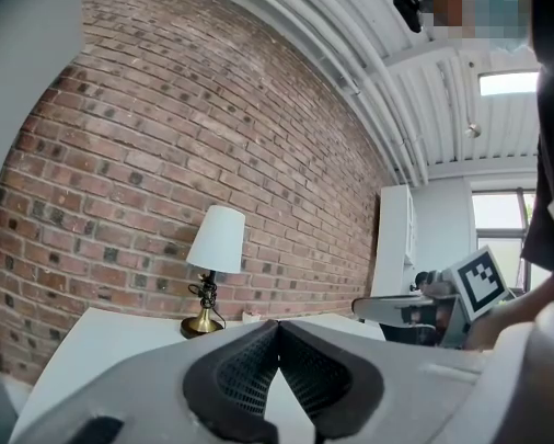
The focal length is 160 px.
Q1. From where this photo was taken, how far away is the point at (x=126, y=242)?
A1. 0.381 meters

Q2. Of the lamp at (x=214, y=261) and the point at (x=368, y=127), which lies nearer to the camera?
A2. the lamp at (x=214, y=261)

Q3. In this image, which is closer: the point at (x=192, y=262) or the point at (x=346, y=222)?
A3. the point at (x=192, y=262)

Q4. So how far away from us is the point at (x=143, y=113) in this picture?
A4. 0.417 meters

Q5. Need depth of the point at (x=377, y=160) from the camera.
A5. 1.736 meters

